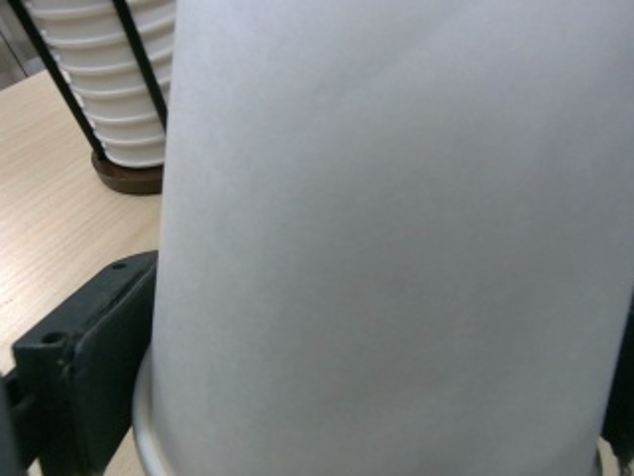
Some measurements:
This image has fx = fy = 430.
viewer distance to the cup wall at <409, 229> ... 4.7 cm
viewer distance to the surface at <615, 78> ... 4.5 cm
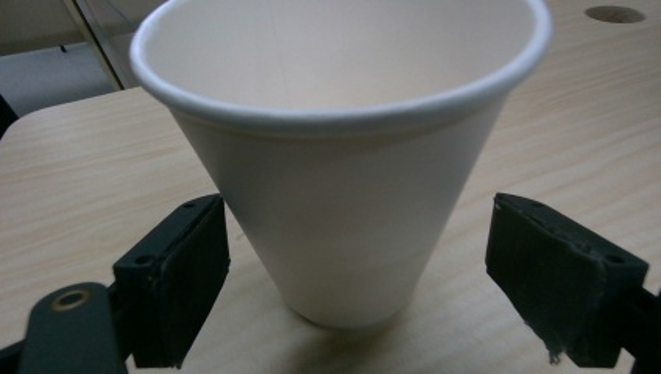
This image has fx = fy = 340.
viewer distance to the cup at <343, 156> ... 5.6 cm
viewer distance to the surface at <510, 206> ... 8.6 cm
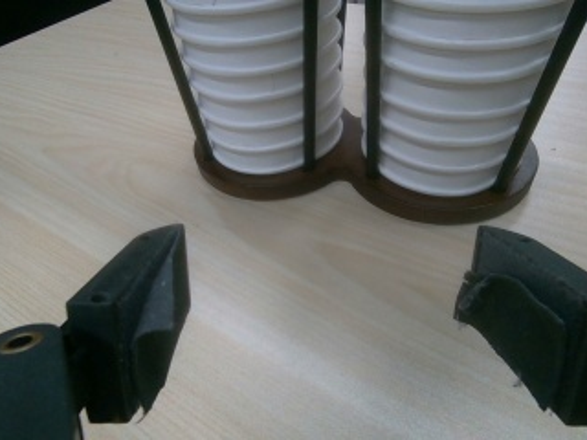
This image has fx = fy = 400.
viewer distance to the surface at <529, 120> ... 18.0 cm
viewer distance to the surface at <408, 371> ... 15.9 cm
